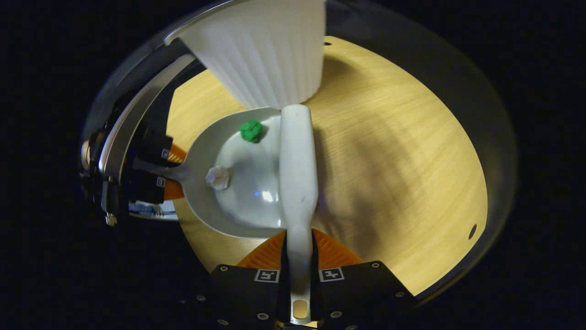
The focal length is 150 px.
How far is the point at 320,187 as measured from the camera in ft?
0.74

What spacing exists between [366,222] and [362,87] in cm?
31.6

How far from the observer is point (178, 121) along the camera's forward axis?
0.33 meters

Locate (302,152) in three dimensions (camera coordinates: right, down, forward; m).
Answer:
(0.008, -0.016, 0.131)

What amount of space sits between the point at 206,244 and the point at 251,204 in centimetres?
16.0

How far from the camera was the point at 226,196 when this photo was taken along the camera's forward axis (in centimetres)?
23.5

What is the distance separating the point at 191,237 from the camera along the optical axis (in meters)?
0.24

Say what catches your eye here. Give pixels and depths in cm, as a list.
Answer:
- broom [299, 169]: 12.6 cm

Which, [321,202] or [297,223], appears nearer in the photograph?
[297,223]

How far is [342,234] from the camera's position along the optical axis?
20.2 cm

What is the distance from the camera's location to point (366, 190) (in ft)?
0.69

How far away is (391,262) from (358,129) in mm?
288

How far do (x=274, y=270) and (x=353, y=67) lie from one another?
1.547 feet

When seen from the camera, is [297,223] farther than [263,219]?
No

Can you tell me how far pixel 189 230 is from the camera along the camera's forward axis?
0.24 meters

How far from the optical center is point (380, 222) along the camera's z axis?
19.4 centimetres

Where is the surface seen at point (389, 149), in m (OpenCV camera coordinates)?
(0.171, -0.039, 0.218)

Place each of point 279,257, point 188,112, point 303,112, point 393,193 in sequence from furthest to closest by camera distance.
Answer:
point 188,112 → point 393,193 → point 303,112 → point 279,257
